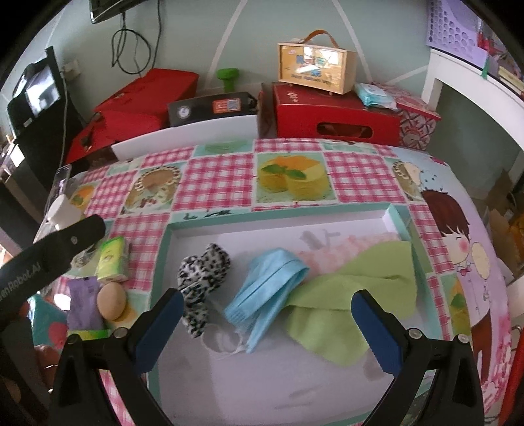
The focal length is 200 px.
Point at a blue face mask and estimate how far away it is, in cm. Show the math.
Location: (277, 271)
Endpoints: (236, 328), (290, 252)
Span in the image = sqrt((290 - 236)^2 + (328 - 252)^2) = 93 px
Real span ≈ 7.8 cm
Distance from the camera = focal length * real span / span in the image = 200 * 7.8 / 93 = 16.8 cm
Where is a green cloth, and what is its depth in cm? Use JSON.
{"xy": [321, 321], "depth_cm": 15.7}
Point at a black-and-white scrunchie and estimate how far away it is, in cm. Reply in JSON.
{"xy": [200, 274], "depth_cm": 16.7}
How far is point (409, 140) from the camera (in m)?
0.472
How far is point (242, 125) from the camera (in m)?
0.386
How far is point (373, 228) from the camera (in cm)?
23.9
